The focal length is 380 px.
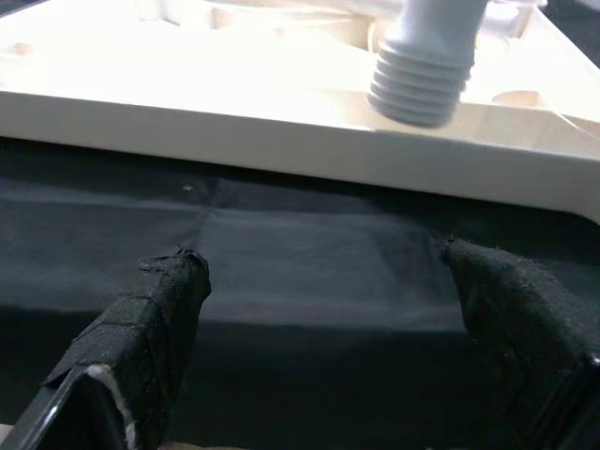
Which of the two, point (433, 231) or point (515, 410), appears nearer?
point (515, 410)

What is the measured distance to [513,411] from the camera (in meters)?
0.07

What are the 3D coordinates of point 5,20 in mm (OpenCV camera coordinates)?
(-183, -130, 233)

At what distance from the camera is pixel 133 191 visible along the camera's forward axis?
7.45 inches

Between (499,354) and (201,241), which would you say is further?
(201,241)

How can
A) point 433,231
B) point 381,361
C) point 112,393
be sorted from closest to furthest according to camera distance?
point 112,393 → point 381,361 → point 433,231

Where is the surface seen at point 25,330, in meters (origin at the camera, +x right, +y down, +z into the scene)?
(-0.106, 0.039, 0.145)

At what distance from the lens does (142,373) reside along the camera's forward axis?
0.07 meters

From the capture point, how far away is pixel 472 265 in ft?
0.29

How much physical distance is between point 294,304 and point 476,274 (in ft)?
0.26

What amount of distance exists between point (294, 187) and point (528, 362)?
0.474 feet

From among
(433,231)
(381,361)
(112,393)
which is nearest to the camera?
(112,393)

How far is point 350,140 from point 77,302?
13.4 centimetres

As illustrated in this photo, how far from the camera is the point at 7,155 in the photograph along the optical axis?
19.9 centimetres

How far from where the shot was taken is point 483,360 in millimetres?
83

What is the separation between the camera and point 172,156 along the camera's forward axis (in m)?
0.20

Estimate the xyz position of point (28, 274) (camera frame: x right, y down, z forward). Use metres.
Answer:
(-0.111, 0.018, 0.153)

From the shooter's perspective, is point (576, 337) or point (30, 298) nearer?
point (576, 337)

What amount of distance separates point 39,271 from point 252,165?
0.348ft

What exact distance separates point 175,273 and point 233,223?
97 millimetres

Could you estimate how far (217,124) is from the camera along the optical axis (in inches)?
7.30

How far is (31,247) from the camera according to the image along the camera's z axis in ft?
0.53
